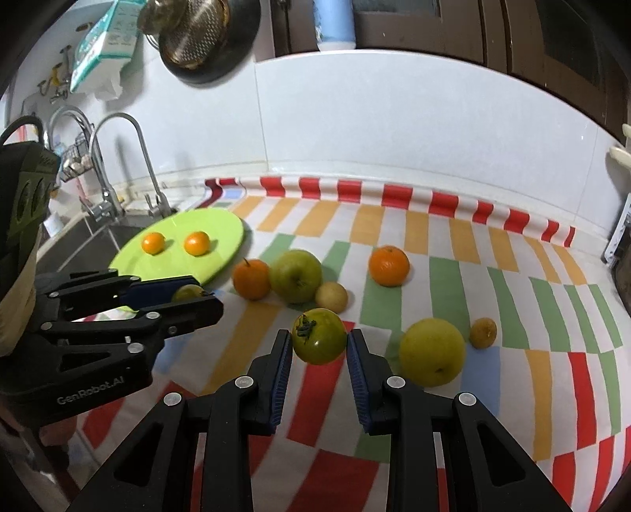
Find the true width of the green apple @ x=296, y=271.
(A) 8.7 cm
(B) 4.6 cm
B
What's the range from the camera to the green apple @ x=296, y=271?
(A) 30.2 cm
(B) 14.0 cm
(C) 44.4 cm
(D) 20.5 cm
D
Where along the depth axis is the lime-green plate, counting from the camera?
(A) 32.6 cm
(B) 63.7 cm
A
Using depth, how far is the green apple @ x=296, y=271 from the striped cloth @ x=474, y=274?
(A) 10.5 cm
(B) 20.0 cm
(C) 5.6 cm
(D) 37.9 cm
B
